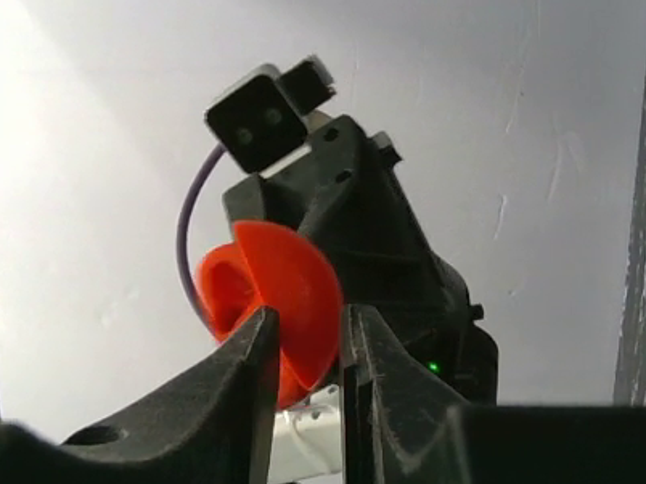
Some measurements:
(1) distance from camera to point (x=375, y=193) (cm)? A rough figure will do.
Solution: 25cm.
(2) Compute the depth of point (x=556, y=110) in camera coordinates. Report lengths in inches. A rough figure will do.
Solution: 28in.
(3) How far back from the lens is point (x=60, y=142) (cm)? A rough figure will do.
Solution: 90cm.
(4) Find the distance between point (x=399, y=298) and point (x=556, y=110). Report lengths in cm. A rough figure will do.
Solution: 56cm.
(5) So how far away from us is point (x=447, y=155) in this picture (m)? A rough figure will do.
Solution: 0.76m.
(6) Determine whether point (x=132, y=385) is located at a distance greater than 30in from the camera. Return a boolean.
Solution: True
